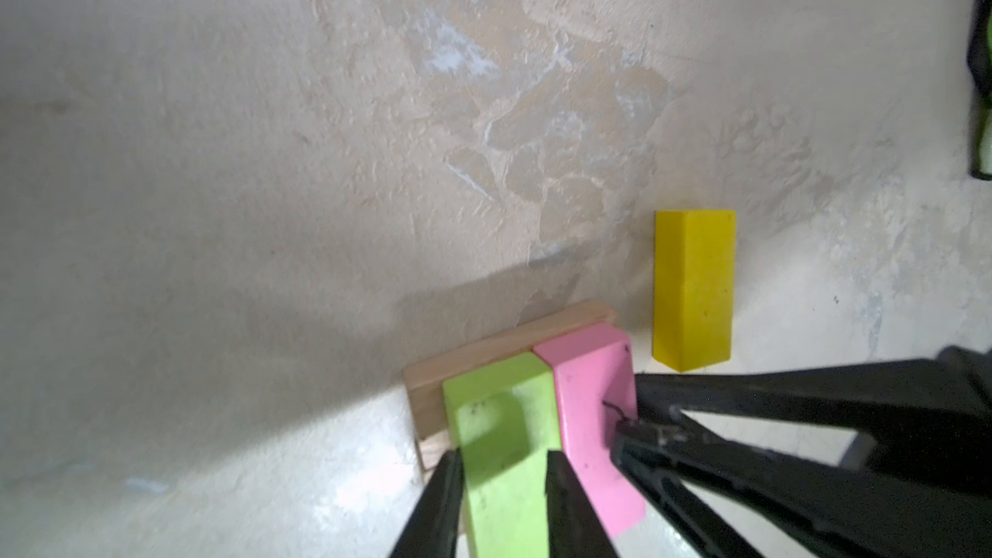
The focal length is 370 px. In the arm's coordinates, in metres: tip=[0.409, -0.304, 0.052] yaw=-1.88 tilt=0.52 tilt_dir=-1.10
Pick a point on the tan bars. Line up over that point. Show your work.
Tan bars: at (501, 349)
Going straight down, the gripper lands at: (494, 426)
Gap right in the picture ≈ 0.010 m
Gap up in the picture ≈ 0.012 m
Picture right, in the arm's axes = (cos(yaw), sin(yaw)) = (cos(-1.88), sin(-1.88)) = (-0.304, -0.953)
Picture up, in the arm's axes = (-sin(yaw), cos(yaw)) = (0.953, -0.304)
Move = gap right × picture right + gap up × picture up = 0.010 × (-0.304, -0.953) + 0.012 × (0.953, -0.304) = (0.008, -0.013) m
Goal = tip + move = (0.409, -0.304) + (0.008, -0.013) = (0.417, -0.317) m
Distance to move = √(0.008² + (-0.013)²) = 0.015 m
Lined up before the move (within 0.02 m)? 0.015 < 0.02, so yes
